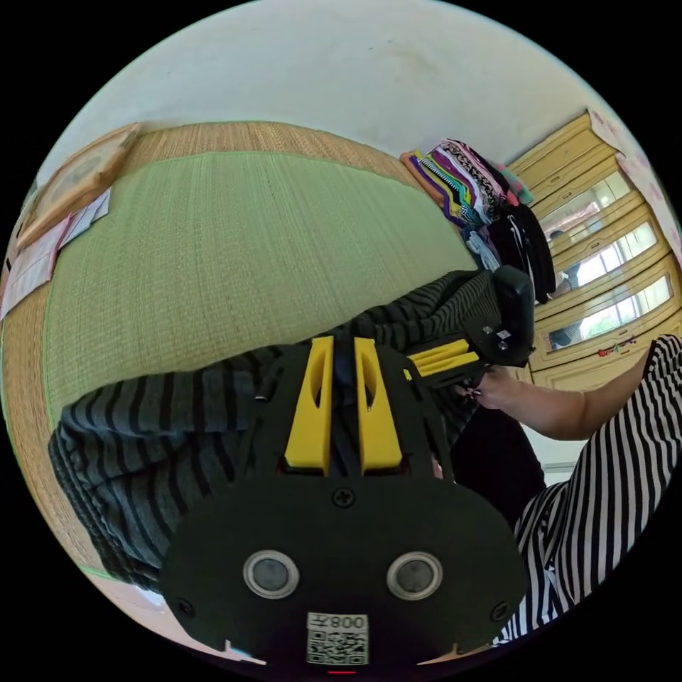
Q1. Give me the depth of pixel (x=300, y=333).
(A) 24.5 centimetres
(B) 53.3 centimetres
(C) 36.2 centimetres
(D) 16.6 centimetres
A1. A

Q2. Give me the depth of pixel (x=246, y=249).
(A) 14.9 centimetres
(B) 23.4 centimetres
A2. B

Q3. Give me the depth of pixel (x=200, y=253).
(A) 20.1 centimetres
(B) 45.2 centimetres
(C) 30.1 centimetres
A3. A

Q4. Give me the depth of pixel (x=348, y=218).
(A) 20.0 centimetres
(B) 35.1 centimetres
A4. B

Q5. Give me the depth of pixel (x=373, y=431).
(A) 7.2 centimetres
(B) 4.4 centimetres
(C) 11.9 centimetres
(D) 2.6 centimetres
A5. A

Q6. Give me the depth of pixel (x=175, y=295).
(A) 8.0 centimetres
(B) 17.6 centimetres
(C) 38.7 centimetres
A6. B

